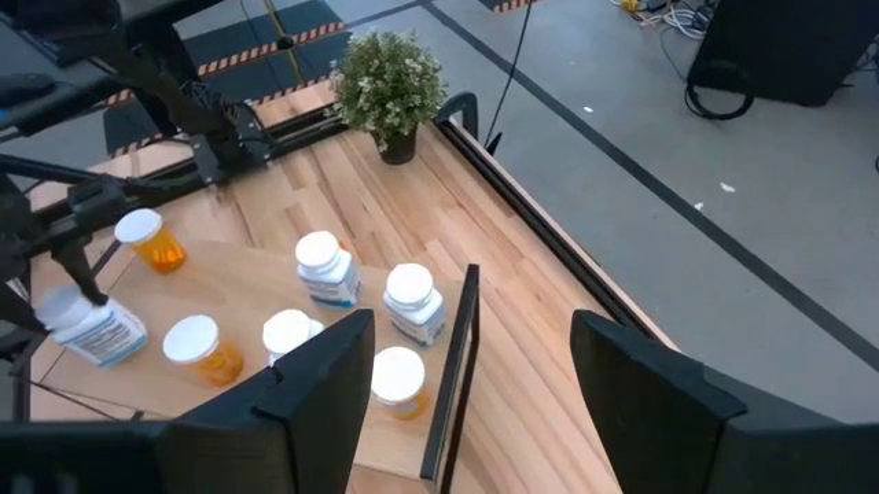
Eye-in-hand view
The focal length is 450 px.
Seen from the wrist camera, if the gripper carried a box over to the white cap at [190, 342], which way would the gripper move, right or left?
left
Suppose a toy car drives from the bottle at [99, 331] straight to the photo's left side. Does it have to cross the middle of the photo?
no
